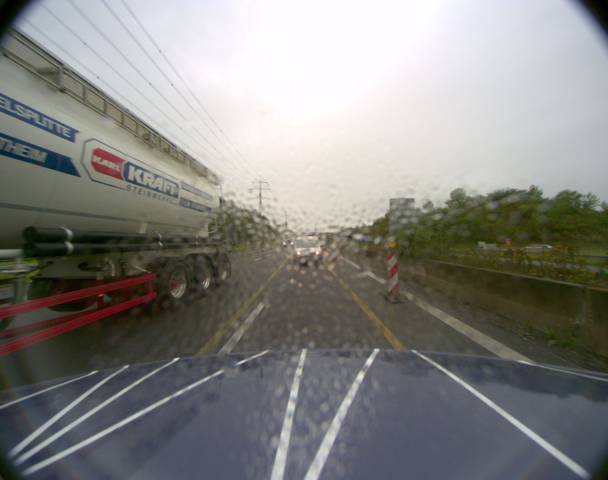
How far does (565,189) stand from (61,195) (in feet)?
327

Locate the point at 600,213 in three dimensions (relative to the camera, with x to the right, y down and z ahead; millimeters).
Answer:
(72297, -7011, 52310)

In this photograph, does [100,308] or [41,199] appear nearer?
[41,199]

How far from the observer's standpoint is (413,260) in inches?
295

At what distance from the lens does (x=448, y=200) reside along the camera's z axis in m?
76.6

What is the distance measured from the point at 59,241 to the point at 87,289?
247cm

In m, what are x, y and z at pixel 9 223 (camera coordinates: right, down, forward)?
(-2.96, -0.19, 2.14)

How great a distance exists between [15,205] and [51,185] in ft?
1.22

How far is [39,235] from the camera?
8.13 ft

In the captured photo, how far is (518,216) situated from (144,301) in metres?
77.4

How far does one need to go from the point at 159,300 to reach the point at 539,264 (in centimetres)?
739

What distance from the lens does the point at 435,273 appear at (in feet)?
20.2

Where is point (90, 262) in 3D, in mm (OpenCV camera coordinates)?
(-2906, 276, 2892)

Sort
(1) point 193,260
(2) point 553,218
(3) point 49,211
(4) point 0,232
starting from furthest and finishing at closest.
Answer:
(2) point 553,218
(1) point 193,260
(3) point 49,211
(4) point 0,232

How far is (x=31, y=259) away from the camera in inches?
102

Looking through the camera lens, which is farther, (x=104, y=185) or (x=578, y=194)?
(x=578, y=194)

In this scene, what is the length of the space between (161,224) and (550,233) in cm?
7498

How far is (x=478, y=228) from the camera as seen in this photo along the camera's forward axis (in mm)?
56254

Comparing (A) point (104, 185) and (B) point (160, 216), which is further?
(B) point (160, 216)

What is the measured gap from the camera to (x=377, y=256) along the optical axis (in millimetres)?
11748

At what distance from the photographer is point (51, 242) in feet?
8.68

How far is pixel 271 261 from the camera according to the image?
1683 centimetres

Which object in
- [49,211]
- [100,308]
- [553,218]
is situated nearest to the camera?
[49,211]
